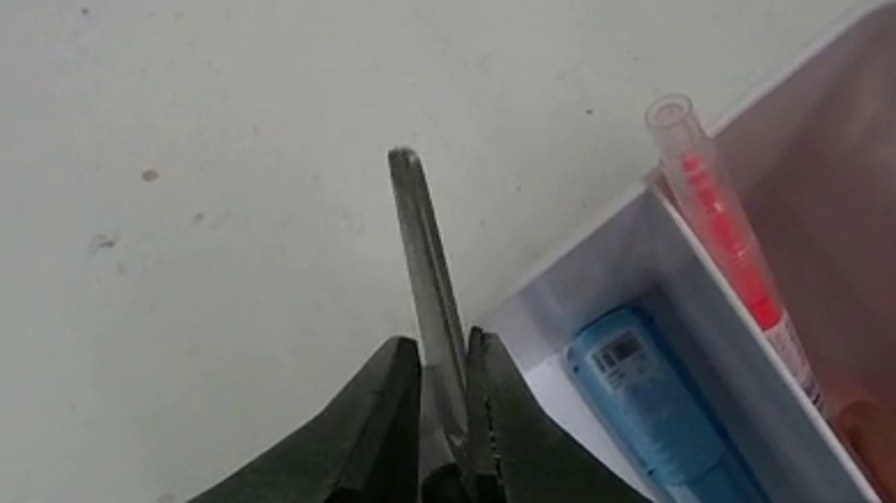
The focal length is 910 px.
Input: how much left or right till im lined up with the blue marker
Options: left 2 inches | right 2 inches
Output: right 2 inches
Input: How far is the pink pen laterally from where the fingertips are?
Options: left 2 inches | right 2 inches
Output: right 2 inches
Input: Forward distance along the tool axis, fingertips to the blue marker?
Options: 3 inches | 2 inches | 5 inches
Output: 2 inches
